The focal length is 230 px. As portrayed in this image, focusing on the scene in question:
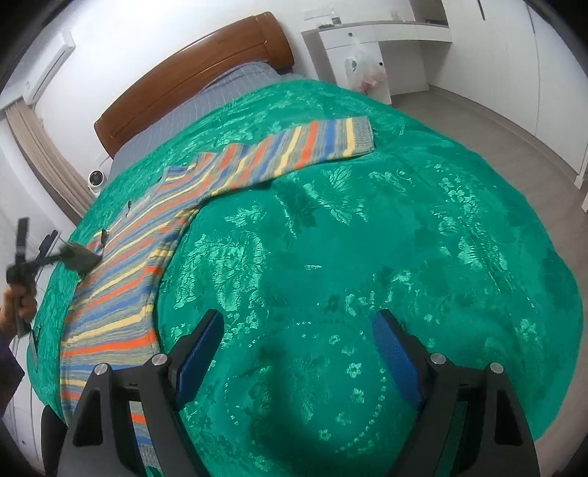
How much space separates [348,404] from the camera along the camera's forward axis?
9.8 cm

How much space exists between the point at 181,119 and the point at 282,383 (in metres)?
1.598

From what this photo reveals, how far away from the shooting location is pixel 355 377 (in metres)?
0.107

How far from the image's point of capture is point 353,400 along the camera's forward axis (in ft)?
0.324

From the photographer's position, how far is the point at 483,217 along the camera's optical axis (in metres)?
0.112

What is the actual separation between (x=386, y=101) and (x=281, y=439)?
1.939m

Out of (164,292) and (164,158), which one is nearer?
(164,292)

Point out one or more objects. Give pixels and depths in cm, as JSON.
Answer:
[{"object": "green bedspread", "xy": [368, 239], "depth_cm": 16.2}, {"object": "striped sweater", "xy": [121, 290], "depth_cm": 23.3}]

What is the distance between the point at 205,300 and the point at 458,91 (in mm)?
2458

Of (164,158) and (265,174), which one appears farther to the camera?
(164,158)

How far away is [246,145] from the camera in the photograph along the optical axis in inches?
14.64

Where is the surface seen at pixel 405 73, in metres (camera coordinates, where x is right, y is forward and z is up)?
(1.102, 1.526, 1.792)

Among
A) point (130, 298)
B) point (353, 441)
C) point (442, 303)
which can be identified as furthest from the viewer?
point (130, 298)

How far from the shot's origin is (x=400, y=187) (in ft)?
0.557

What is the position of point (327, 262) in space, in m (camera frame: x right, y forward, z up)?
(0.024, 0.167, -0.008)

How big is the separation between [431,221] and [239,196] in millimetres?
220

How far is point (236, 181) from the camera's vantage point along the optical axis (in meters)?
0.291

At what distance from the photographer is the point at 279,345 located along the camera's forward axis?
13.9 cm
